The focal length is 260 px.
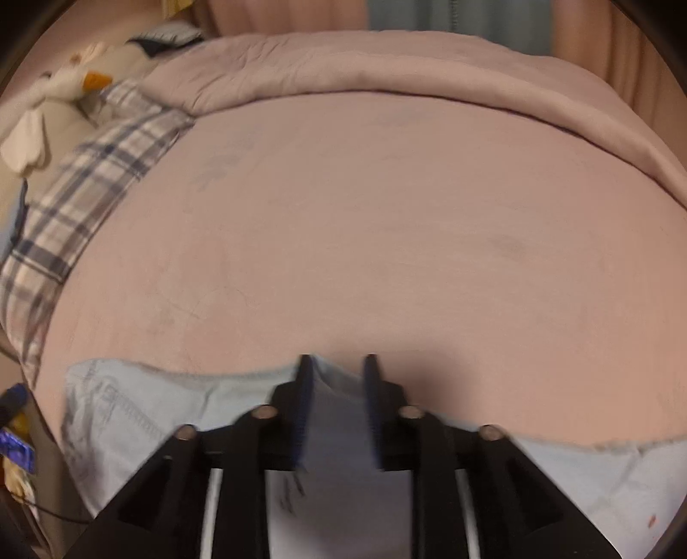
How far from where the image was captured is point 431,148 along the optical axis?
25.5 cm

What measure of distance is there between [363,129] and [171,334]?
324mm

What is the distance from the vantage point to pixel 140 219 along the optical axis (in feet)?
1.05

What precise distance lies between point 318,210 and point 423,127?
0.20 meters

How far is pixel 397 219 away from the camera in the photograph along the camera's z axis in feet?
0.69

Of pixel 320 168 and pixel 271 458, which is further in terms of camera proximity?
pixel 320 168

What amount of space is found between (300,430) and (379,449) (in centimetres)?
2.6

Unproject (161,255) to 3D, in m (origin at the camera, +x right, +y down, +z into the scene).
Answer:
(-0.212, -0.048, 0.256)

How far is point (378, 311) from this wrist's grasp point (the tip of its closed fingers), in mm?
56

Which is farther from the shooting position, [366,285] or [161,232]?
[161,232]

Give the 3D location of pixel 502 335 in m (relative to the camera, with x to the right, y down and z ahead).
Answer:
(0.104, 0.026, 0.148)

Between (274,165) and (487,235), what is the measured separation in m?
0.25

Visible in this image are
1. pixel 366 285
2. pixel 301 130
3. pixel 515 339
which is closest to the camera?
pixel 515 339

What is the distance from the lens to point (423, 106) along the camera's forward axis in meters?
0.32

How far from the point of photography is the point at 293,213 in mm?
237

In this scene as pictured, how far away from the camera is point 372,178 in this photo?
0.24 metres

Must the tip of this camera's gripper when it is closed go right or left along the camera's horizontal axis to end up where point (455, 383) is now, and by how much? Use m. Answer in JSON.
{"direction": "right", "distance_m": 0.067}

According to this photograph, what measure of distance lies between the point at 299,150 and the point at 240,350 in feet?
0.83

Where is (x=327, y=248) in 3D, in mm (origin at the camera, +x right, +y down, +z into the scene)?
(-11, -37, 208)

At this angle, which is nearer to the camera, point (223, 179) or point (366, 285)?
point (366, 285)

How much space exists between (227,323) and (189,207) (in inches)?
7.96

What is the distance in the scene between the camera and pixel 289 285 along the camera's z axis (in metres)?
0.20

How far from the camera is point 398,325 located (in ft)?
0.55

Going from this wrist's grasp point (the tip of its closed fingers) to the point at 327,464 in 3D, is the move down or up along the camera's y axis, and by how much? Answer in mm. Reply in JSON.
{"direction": "down", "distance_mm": 58}

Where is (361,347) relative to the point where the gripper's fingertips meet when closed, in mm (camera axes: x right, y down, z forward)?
(11, -4, 35)

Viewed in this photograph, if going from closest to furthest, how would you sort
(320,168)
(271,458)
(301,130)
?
(271,458) → (320,168) → (301,130)

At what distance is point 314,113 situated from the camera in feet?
1.17
